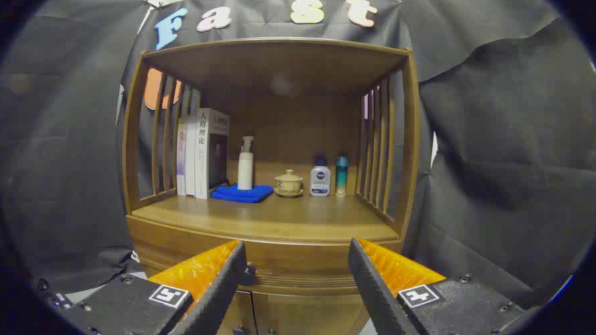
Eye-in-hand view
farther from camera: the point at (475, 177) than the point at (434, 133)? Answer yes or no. no
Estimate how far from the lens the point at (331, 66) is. ~40.4 cm
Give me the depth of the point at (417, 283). ~7.8 cm
